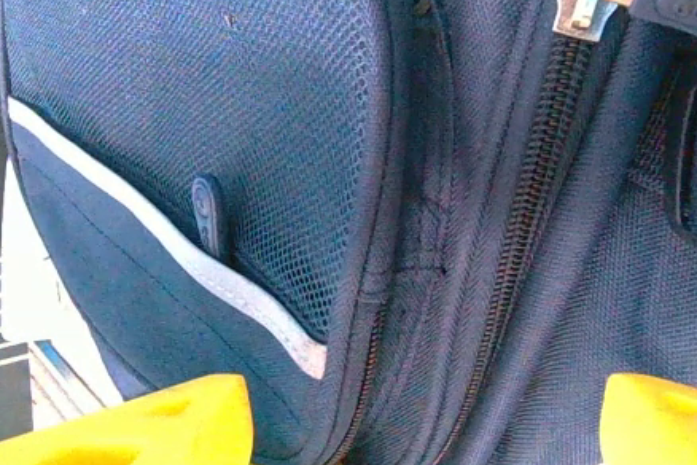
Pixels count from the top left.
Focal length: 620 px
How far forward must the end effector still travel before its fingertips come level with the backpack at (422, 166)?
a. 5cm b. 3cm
a.
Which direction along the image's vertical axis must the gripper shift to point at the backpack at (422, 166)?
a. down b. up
b.
